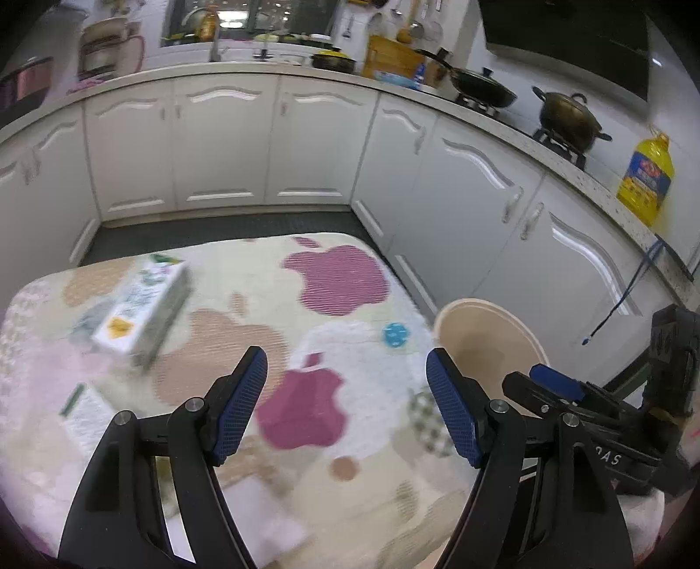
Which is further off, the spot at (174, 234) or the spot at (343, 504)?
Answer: the spot at (174, 234)
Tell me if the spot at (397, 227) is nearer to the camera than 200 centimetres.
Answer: yes
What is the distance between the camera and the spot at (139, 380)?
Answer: 17.9 centimetres
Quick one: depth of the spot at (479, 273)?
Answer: 70.8 centimetres
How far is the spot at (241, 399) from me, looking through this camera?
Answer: 8.4 centimetres
